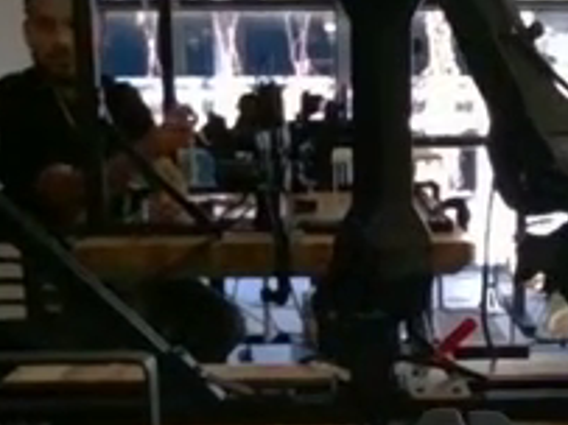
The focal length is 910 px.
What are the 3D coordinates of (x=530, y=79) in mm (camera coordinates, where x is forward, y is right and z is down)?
(601, 164, -88)

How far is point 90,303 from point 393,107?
0.298 meters

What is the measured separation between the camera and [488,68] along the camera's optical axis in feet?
2.015

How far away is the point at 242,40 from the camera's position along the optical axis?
4.444m

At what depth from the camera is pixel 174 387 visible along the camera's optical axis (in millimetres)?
776

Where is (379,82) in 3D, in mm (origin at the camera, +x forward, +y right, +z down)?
(715, 76, -100)

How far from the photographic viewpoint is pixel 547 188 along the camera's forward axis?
56.5cm

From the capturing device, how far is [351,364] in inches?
29.53

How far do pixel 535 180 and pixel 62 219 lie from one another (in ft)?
4.860

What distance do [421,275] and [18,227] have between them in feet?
1.092

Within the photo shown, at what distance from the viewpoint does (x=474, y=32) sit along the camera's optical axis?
62.6 cm

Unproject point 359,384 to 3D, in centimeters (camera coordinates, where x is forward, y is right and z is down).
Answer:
(74.5, 6.4, 14.3)

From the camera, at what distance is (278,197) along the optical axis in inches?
70.57

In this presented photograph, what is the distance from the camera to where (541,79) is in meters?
0.605

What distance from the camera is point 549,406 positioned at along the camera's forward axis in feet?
2.444
